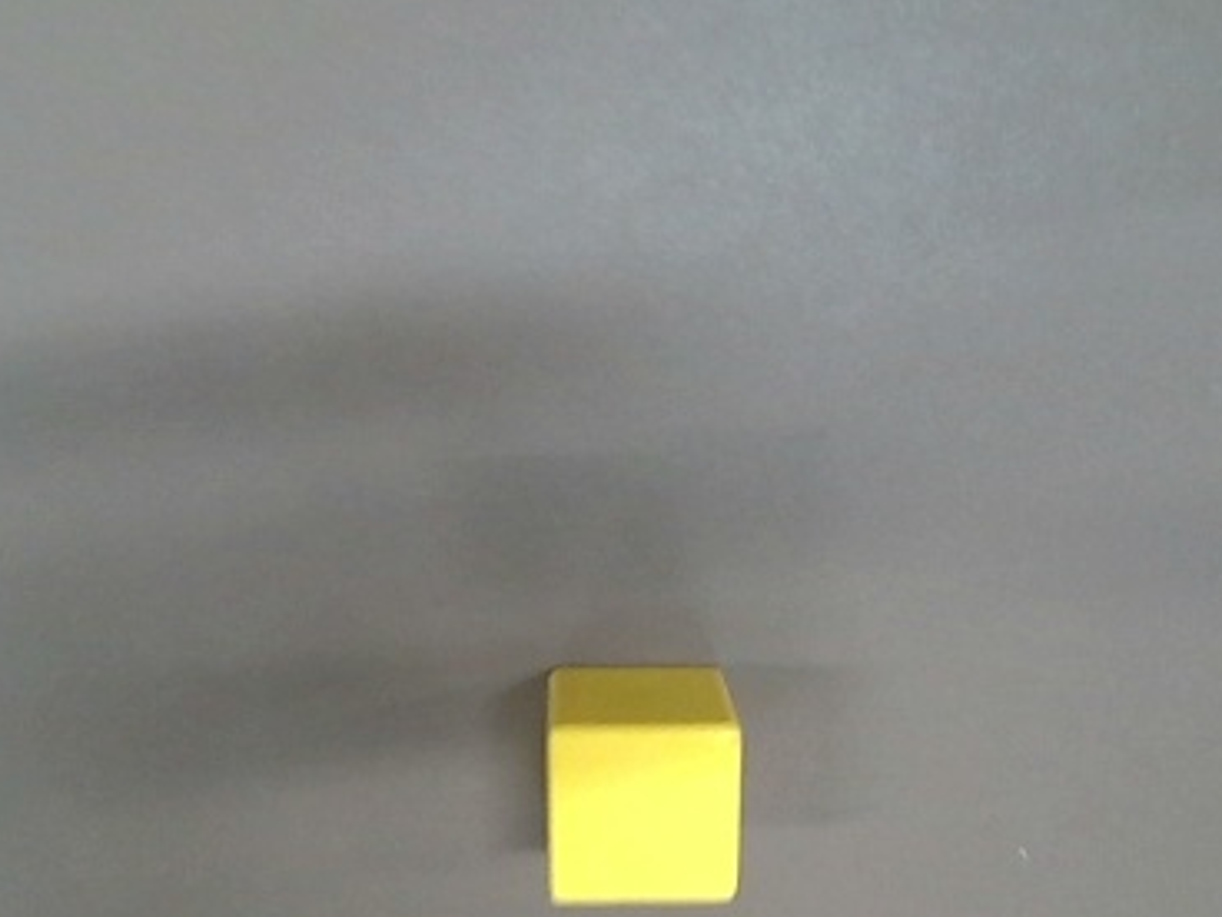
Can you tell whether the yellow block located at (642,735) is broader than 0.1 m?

Nope

